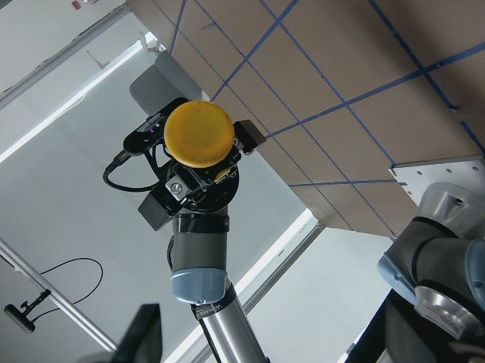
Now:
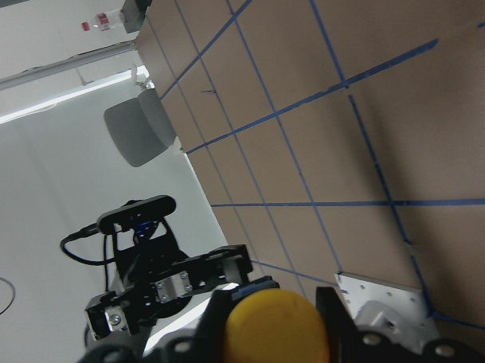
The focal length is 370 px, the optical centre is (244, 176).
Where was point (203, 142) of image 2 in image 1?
[223, 81]
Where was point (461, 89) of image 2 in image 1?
out of view
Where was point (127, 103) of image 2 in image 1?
[148, 72]
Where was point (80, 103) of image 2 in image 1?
[105, 88]
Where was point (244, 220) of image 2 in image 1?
[286, 146]
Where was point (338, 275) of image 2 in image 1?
[392, 169]
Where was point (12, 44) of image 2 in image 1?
[26, 51]
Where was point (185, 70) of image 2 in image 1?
[181, 12]
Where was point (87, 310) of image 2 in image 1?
moved
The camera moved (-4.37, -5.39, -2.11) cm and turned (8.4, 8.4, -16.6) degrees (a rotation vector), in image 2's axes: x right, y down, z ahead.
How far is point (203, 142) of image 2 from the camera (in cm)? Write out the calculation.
Match in image 1: (223, 81)
Lens distortion: small
With the camera's turn undone = (223, 81) rotated by (-8.4, -8.4, 16.6) degrees = (190, 126)
Parallax in y = 126 - 142 = -16 px
Pixels from centre = 126 - 176 = -50 px
Depth = (focal length · move down - pixels from centre · move ahead) / parallax = (370 · (-5.39) - (-50) · (-2.11)) / (-16) = (-1994.3 - 105.5) / (-16) = -2099.8 / (-16) = 131.2 cm
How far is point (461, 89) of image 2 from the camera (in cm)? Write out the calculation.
Match in image 1: out of view, so can't triangulate
Estimated depth ≈ 49.6 cm
